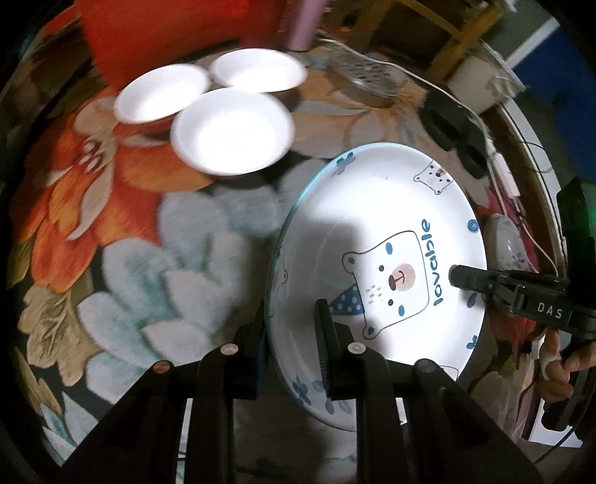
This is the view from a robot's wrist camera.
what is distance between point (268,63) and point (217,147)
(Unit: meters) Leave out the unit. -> 0.155
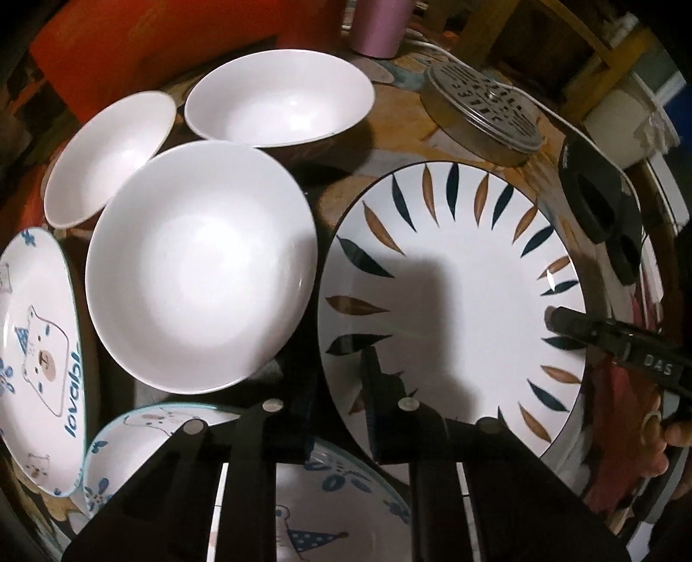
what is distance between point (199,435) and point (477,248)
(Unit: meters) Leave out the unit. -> 0.182
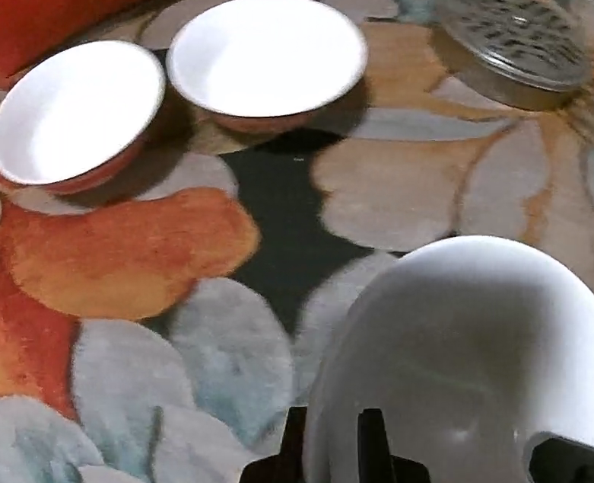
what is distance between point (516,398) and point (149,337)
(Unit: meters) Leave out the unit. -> 0.179
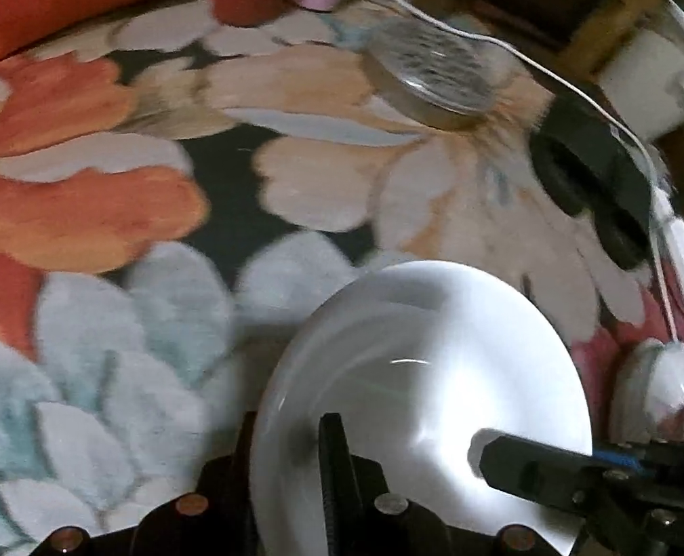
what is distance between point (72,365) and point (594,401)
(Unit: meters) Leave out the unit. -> 0.408
